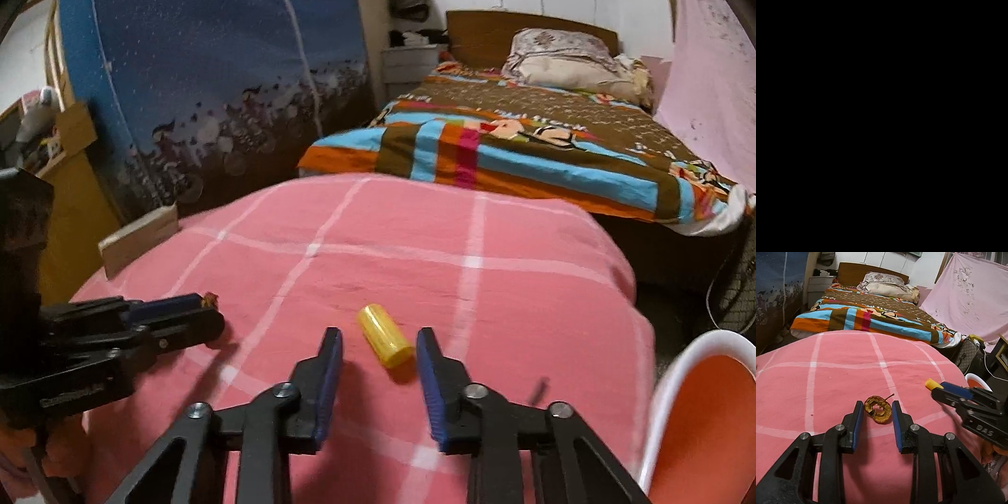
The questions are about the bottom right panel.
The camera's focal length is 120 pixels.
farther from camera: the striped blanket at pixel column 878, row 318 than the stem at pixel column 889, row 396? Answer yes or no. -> Yes.
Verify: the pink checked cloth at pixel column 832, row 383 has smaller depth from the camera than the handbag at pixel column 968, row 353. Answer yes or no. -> Yes.
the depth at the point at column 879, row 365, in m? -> The point at column 879, row 365 sits about 0.183 metres away.
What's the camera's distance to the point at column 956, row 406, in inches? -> Close to 4.8 inches.
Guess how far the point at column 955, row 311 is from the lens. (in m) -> I'd say 1.076 metres.
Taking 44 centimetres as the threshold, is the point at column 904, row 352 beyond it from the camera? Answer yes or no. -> No.
